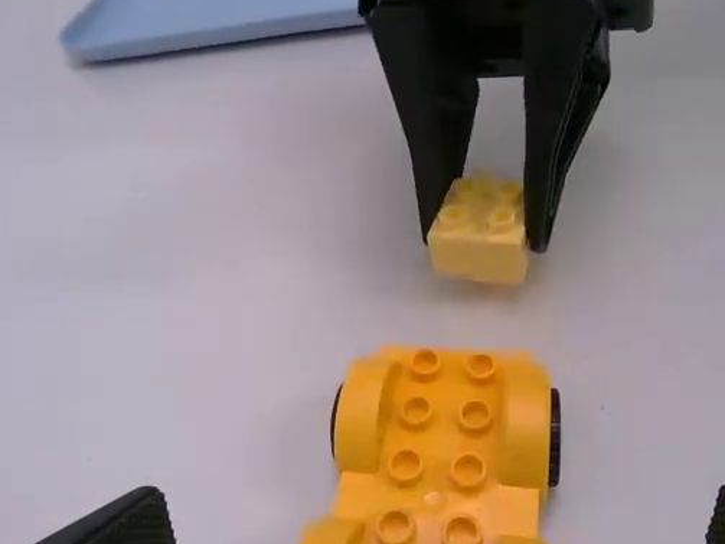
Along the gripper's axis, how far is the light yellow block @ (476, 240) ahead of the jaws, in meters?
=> 0.107 m
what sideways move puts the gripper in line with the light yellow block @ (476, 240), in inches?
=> Right by 0.5 in
